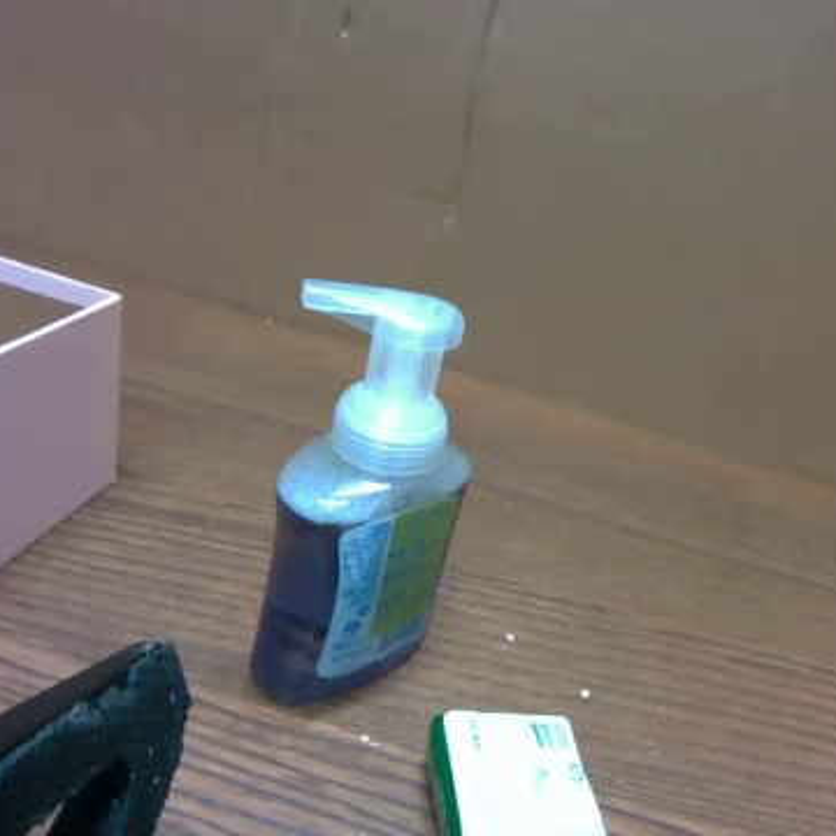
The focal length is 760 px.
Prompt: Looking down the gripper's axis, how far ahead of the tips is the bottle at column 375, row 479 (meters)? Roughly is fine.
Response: 0.16 m

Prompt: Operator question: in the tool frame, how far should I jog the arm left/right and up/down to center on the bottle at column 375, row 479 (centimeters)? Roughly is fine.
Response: 6 cm left; 6 cm down

